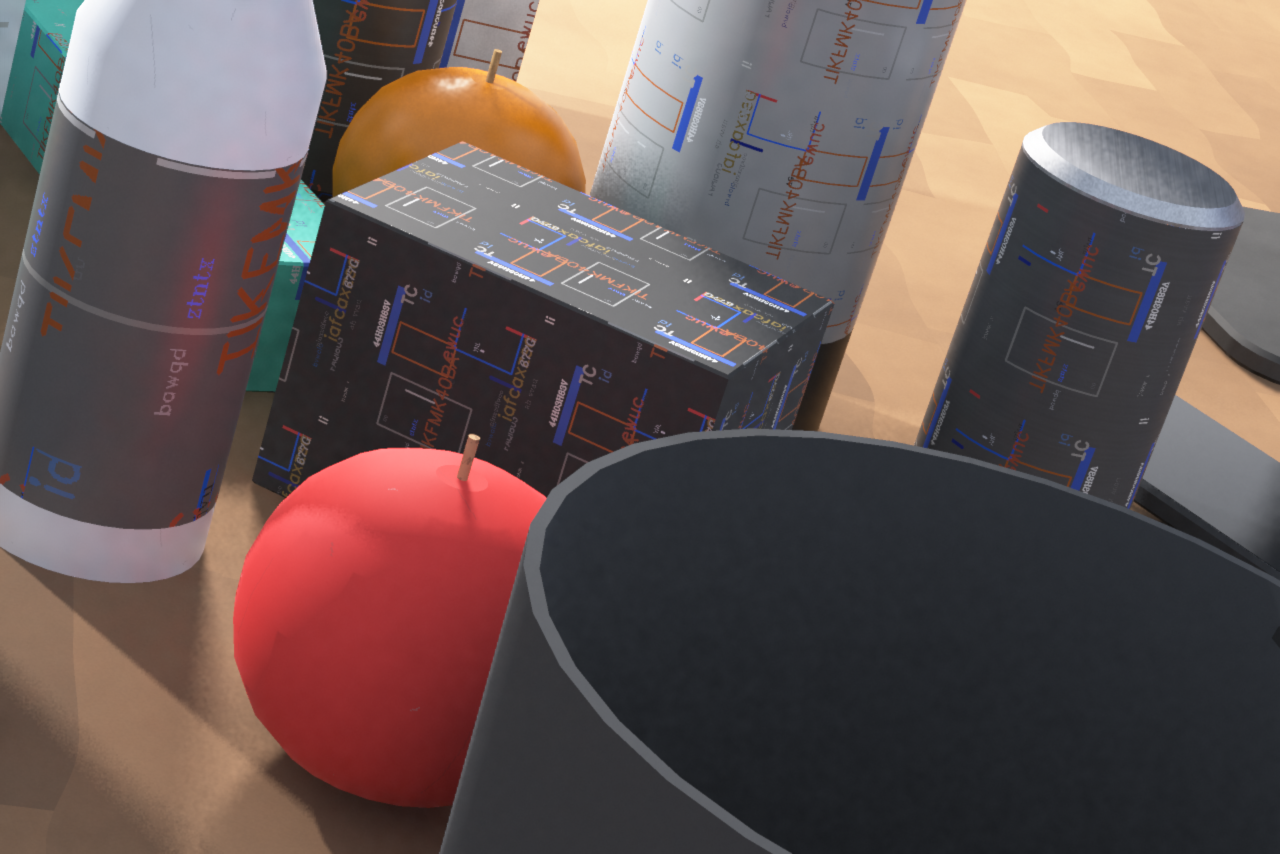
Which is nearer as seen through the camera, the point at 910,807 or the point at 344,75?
the point at 910,807

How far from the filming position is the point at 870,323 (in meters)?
1.056

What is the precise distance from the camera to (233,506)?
31.50 inches

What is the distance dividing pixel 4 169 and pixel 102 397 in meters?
0.256

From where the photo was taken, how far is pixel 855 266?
2.968 ft

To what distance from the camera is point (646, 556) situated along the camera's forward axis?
0.635 meters

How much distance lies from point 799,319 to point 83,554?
0.635 ft

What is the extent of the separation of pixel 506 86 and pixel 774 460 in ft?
1.055

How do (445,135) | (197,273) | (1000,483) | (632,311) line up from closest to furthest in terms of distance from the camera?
(1000,483)
(197,273)
(632,311)
(445,135)

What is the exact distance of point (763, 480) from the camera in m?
0.647

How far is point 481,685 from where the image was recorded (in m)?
0.654

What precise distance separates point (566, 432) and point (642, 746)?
27.0 cm

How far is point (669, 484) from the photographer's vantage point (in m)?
0.630

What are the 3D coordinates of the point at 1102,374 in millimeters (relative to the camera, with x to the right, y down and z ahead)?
(130, -15, 868)

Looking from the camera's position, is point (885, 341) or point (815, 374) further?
point (885, 341)

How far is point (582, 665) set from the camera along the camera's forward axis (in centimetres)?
63.6

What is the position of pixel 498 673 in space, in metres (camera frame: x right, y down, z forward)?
(-0.026, 0.045, 0.561)
